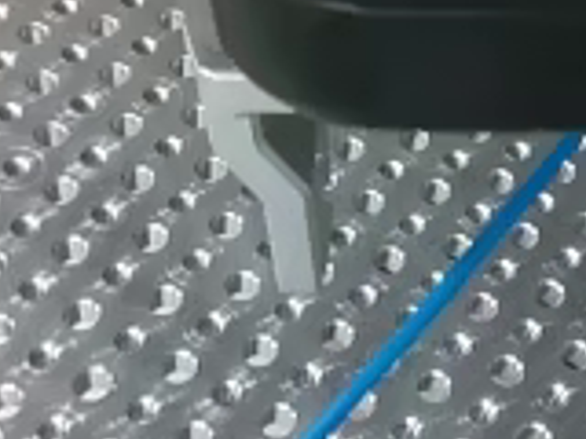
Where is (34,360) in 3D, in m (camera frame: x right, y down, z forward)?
(-0.062, 0.034, 0.280)

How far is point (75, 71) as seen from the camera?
0.336m

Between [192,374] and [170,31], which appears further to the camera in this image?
[170,31]

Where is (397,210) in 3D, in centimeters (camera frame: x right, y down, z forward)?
(2.9, -0.3, 31.2)

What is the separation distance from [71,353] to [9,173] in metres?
0.060

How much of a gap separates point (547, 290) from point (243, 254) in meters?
0.083

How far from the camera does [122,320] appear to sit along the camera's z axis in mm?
287

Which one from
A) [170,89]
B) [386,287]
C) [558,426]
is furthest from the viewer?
[170,89]

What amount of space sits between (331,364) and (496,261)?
0.184 feet

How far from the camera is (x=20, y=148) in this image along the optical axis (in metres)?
0.318

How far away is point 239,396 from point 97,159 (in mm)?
84

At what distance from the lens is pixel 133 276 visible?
0.970 ft

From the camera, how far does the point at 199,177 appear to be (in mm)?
316

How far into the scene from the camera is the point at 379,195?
315 millimetres

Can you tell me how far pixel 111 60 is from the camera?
34.0cm

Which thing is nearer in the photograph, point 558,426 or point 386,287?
point 558,426

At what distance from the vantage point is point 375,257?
11.90 inches

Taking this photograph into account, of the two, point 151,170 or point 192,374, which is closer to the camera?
point 192,374

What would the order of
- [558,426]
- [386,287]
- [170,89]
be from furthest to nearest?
[170,89], [386,287], [558,426]

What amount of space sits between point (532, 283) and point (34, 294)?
0.130 meters

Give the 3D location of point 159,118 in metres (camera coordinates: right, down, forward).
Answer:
(-0.038, -0.029, 0.328)

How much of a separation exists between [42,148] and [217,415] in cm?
9.6

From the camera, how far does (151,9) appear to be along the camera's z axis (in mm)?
354
